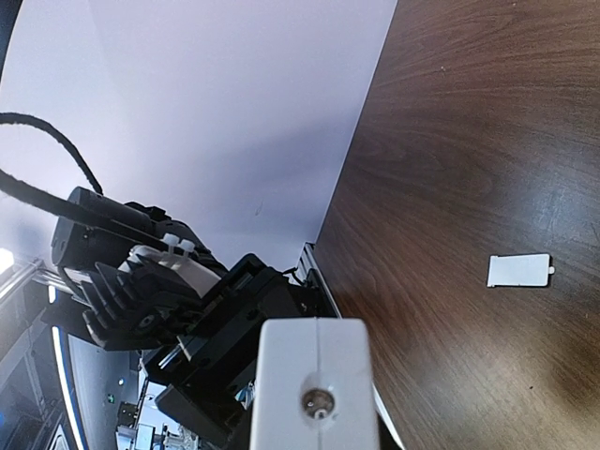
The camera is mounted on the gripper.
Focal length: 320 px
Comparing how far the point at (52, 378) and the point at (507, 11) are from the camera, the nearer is the point at (507, 11).
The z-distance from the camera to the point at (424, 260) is 34.1 cm.
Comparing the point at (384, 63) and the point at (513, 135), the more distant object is the point at (384, 63).
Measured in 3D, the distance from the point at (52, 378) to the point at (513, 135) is 518.9 cm.
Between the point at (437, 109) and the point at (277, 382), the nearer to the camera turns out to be the point at (277, 382).
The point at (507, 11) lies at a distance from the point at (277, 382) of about 41.5 cm.
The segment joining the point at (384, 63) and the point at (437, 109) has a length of 27.7 cm.
